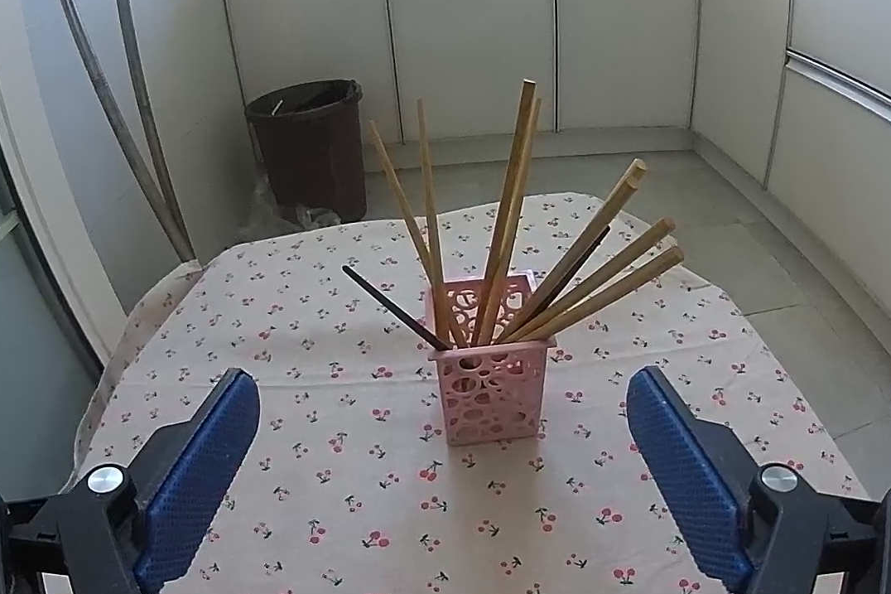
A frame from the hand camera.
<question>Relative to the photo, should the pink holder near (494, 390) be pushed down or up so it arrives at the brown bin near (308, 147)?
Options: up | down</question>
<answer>up</answer>
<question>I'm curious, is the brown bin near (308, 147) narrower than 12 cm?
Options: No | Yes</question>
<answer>No</answer>
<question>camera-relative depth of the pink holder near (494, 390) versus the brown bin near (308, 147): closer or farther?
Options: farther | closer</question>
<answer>closer</answer>
